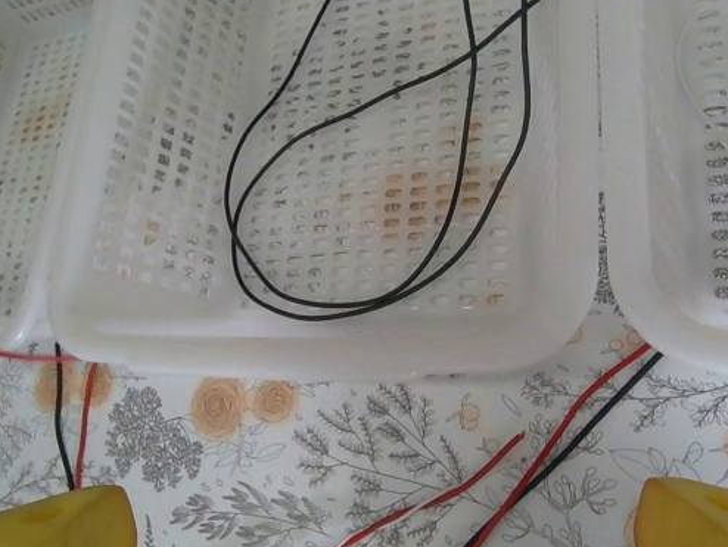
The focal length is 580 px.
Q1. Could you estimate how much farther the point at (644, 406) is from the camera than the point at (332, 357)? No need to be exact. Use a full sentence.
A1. How much farther the point at (644, 406) is than the point at (332, 357) from the camera: 46 millimetres.

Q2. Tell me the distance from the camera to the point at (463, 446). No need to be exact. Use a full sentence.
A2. The camera sees the point at (463, 446) at a depth of 298 millimetres.

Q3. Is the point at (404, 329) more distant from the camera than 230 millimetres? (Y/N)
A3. Y.

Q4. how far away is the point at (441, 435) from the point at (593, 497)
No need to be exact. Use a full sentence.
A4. The point at (593, 497) and the point at (441, 435) sit about 80 millimetres from each other.

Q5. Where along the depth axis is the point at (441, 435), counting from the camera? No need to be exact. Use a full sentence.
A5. The z-distance from the camera to the point at (441, 435) is 304 millimetres.

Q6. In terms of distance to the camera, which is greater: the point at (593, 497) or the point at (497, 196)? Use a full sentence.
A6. Given the point at (593, 497) and the point at (497, 196), the farther one from the lens is the point at (497, 196).

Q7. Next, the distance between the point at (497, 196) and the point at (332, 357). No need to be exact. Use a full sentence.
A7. In the real scene, the point at (497, 196) and the point at (332, 357) are separated by 150 millimetres, point to point.

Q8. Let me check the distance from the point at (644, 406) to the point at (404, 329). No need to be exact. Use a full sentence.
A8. The direct distance between the point at (644, 406) and the point at (404, 329) works out to 130 millimetres.

